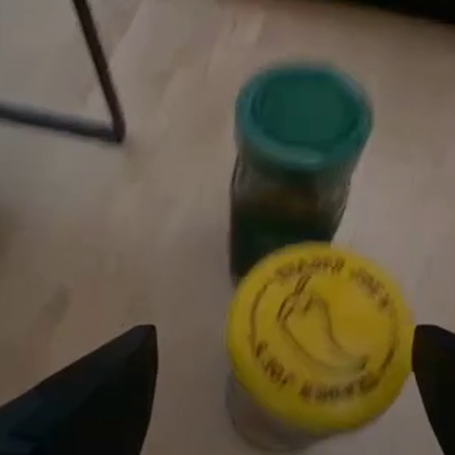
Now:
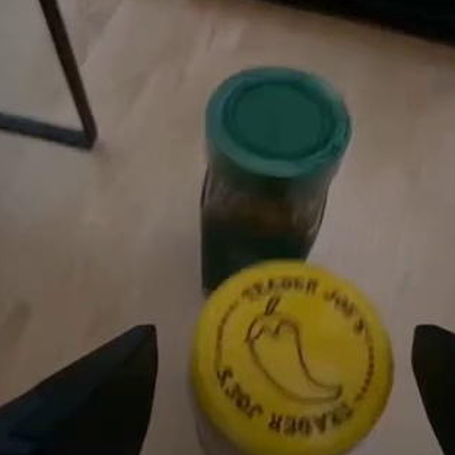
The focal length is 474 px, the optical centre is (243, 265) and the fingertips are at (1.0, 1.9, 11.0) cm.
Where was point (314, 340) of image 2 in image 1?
[342, 316]
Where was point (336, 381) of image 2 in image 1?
[362, 352]
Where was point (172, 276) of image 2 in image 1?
[201, 264]
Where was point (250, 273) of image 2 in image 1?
[279, 256]
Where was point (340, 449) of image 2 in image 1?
[367, 415]
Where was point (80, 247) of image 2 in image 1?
[112, 238]
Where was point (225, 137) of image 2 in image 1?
[254, 128]
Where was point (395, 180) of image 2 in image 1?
[419, 165]
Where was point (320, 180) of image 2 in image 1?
[344, 167]
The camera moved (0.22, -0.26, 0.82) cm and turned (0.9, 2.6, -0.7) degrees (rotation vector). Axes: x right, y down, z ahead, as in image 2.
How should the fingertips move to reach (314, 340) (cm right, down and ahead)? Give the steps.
Same point in image 1: (342, 316)
Lens distortion: small
Corrected for the turn = (342, 316) rotated by (-0.9, -2.6, 0.7) degrees = (319, 324)
Disparity in y = 324 - 340 = -16 px
Pixels from centre = 324 - 265 = 59 px
Depth = (focal length × move down - pixels from centre × move ahead) / disparity = (474 × (-0.26) - 59 × 0.82) / (-16) = (-123.24 - 48.38) / (-16) = -171.62 / (-16) = 10.7 cm
Right of the camera = (x - centre x) × depth / focal length = (314 - 243) × 10.7 / 474 = 1.6 cm
Down from the camera = (y - centre y) × depth / focal length = (340 - 265) × 10.7 / 474 = 1.7 cm
Offset = (right, down, depth) - fingertips = (1.6, 1.7, 10.7) - (1.0, 1.9, 11.0) = (0.6, -0.2, -0.3) cm
Between the fingers? yes
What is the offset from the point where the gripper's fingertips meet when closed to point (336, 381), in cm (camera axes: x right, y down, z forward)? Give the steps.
Same point in image 1: (362, 352)
Lens distortion: small
Corrected for the turn = (362, 352) rotated by (-0.9, -2.6, 0.7) degrees = (339, 360)
Disparity in y = 360 - 381 = -21 px
Pixels from centre = 360 - 265 = 95 px
Depth = (focal length × move down - pixels from centre × move ahead) / disparity = (474 × (-0.26) - 95 × 0.82) / (-21) = (-123.24 - 77.9) / (-21) = -201.14 / (-21) = 9.6 cm
Right of the camera = (x - centre x) × depth / focal length = (336 - 243) × 9.6 / 474 = 1.9 cm
Down from the camera = (y - centre y) × depth / focal length = (381 - 265) × 9.6 / 474 = 2.3 cm
Offset = (right, down, depth) - fingertips = (1.9, 2.3, 9.6) - (1.0, 1.9, 11.0) = (0.9, 0.4, -1.4) cm
Between the fingers? yes
